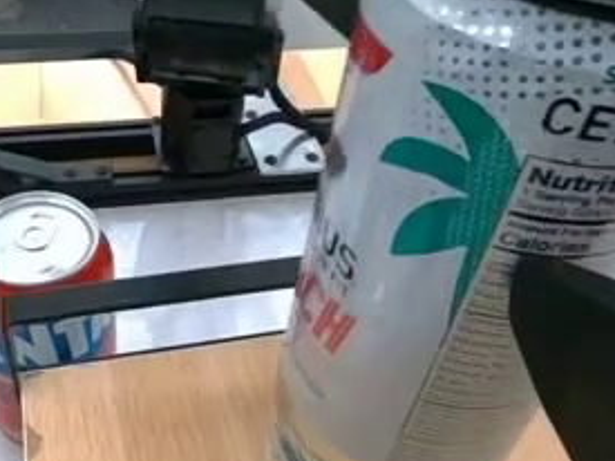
For this image, determine the depth of the spot at pixel (x=164, y=166). (in cm) Use a full sentence. Answer: The z-distance from the camera to the spot at pixel (x=164, y=166) is 50cm.
the depth at the white can at (x=513, y=204), in cm? Use a full sentence. Answer: The white can at (x=513, y=204) is at a depth of 11cm.
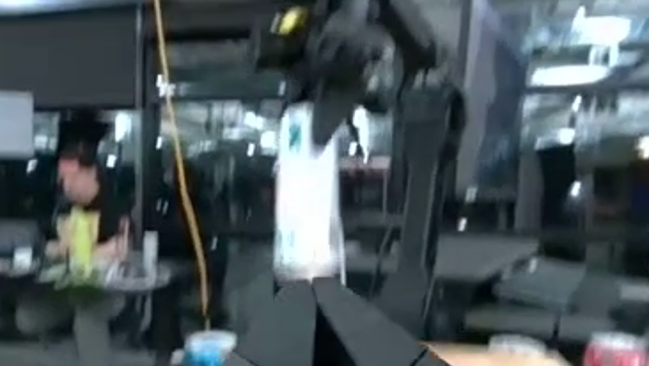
For this image, determine the depth of the spot at pixel (x=497, y=361). (in cm) Use a full sentence. Answer: The z-distance from the camera to the spot at pixel (x=497, y=361) is 48cm.
the depth at the person at (x=78, y=222), in cm? Use a full sentence. Answer: The person at (x=78, y=222) is at a depth of 240cm.
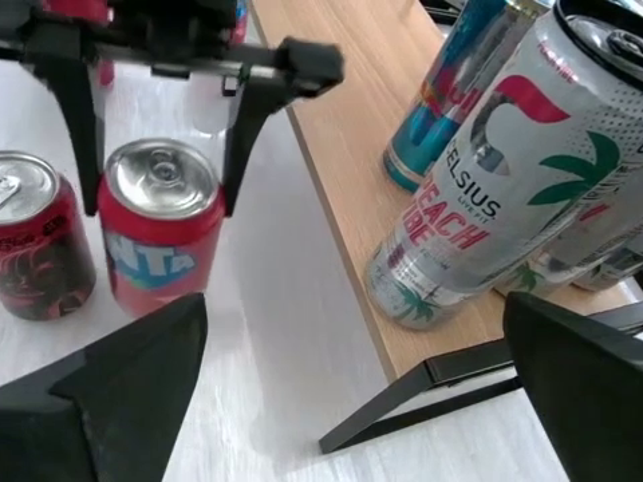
For this image, determine the depth of the dark red can at (x=20, y=234). (in cm) Use a full sentence. Answer: The z-distance from the camera to the dark red can at (x=20, y=234) is 24cm.
the depth at the spot at pixel (x=513, y=85), in cm? Use a full sentence. Answer: The spot at pixel (x=513, y=85) is at a depth of 14cm.
